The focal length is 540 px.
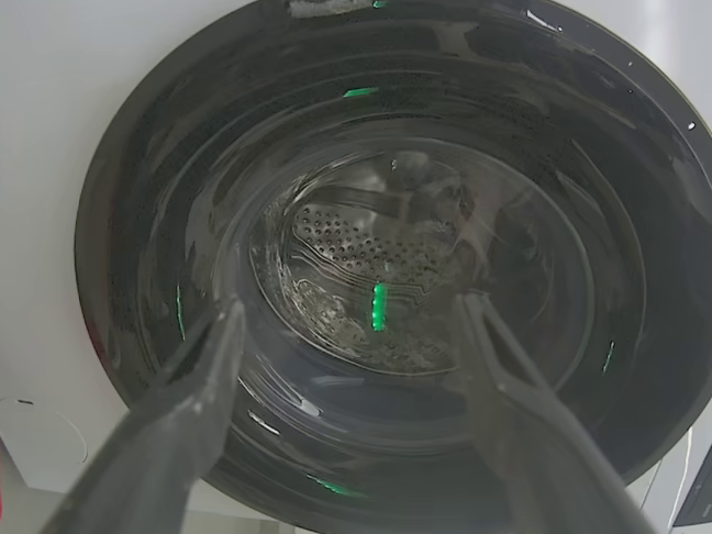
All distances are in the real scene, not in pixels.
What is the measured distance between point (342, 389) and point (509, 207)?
25.2cm

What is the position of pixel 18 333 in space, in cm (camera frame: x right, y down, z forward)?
(-33.1, 6.5, 52.3)

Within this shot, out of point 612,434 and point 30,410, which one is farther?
point 30,410

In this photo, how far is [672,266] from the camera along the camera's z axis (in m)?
0.366

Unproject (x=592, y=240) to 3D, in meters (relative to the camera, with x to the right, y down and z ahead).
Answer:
(0.168, -0.019, 0.381)

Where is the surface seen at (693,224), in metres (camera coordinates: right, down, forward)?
(0.221, -0.028, 0.348)

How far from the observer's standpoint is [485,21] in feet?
1.040

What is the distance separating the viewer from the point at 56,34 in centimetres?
38.3

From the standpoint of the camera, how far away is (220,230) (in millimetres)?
427

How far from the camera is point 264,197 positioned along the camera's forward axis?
41.5cm

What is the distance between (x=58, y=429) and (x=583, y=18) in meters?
0.620

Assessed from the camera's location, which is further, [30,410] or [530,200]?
[30,410]

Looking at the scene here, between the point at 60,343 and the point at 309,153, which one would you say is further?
the point at 60,343

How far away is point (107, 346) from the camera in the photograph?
17.89 inches

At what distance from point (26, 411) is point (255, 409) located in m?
0.274

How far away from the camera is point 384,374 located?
0.539m

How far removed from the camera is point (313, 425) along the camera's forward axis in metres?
0.523

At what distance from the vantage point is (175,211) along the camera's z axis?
0.407 m

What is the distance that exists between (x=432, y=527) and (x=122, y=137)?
0.431 m

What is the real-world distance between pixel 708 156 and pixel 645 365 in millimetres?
161

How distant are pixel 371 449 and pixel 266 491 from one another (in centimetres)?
10.9
